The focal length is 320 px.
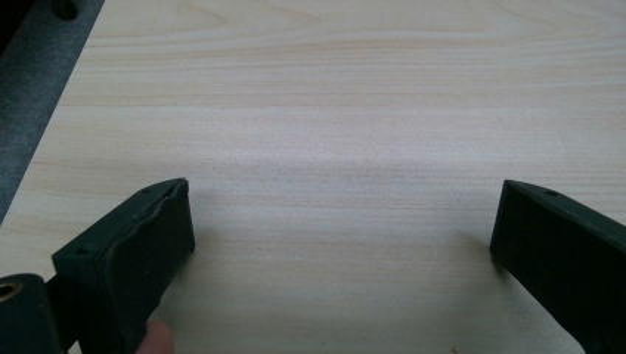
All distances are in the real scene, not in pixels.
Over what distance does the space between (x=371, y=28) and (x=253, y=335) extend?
129 mm

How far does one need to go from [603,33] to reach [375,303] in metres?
0.155

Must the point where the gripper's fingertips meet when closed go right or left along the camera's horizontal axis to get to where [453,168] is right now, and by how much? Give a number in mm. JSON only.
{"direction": "right", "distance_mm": 39}

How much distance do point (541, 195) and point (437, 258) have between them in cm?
3.5

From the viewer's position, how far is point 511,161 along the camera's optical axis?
0.112 m

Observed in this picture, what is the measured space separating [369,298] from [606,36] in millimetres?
154

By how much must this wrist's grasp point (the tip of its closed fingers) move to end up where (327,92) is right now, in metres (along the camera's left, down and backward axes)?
(0.004, -0.041, -0.013)

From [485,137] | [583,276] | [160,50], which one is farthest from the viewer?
[160,50]

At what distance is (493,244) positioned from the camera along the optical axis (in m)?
0.095

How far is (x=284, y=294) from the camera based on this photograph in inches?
3.67

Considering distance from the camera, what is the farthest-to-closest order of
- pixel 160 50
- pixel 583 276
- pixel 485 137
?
pixel 160 50 > pixel 485 137 > pixel 583 276

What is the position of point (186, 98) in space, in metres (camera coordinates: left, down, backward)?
(0.050, -0.031, -0.125)

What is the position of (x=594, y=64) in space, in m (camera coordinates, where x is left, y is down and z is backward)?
(-0.116, -0.047, -0.131)

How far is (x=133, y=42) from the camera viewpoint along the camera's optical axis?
13.9 cm

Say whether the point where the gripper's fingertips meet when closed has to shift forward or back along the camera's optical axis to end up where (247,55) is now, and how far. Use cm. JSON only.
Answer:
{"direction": "forward", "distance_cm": 2.2}

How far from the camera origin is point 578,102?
123mm

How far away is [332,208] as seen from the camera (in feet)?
0.344

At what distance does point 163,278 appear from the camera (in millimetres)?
73

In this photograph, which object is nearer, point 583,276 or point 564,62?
point 583,276

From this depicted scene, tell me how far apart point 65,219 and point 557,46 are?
0.201 meters

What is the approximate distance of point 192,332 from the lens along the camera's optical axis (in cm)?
8.9

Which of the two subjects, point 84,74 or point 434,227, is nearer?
point 434,227

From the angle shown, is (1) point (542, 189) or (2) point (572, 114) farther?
(2) point (572, 114)

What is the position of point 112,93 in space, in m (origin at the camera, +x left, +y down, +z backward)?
(0.080, -0.033, -0.127)

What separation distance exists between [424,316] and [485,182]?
50 millimetres

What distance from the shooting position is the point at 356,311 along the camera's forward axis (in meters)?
0.091

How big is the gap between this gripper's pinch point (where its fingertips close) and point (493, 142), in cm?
5.9
